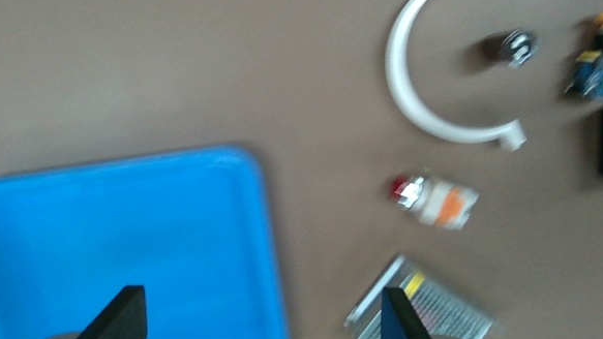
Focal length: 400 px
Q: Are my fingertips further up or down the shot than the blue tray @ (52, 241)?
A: down
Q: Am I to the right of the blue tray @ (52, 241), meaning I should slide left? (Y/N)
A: Y
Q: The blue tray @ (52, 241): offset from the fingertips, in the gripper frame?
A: left: 25.6 cm, then down: 5.7 cm, then forward: 27.8 cm
